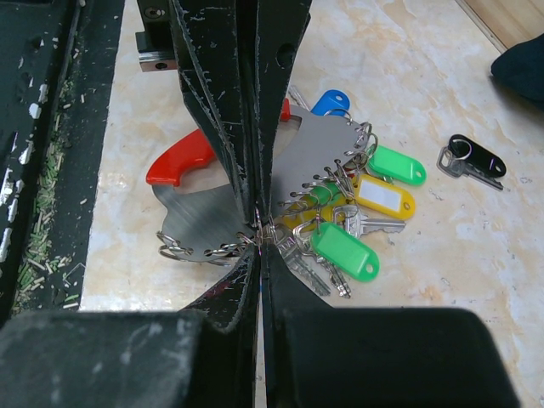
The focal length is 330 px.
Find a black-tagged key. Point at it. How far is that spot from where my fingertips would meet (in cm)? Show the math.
Where the fingertips would meet: pixel (263, 252), depth ≈ 14.9 cm
Black-tagged key: pixel (465, 149), depth ≈ 25.1 cm
Forward = object depth - fingertip depth = 25.1 - 14.9 = 10.2 cm
Right of the fingertips ≈ 15.1 cm
Down from the fingertips ≈ -6.4 cm
Straight-line distance = sqrt(forward^2 + right^2 + down^2) = sqrt(10.2^2 + 15.1^2 + (-6.4)^2) = 19.3 cm
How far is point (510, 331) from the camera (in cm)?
20.8
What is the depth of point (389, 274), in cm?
21.1
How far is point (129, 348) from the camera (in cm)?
3.2
